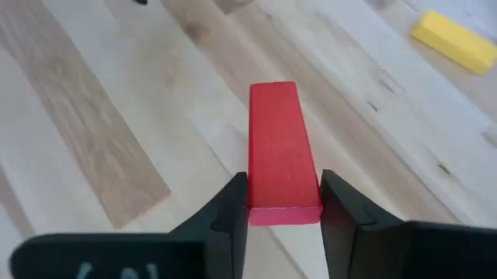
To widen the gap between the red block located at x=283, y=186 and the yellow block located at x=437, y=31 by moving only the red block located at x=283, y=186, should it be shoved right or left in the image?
Left.

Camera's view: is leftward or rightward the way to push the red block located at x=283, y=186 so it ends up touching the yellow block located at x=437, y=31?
Rightward.

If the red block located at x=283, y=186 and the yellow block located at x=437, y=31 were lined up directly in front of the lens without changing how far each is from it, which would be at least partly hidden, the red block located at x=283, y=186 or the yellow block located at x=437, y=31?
The yellow block.

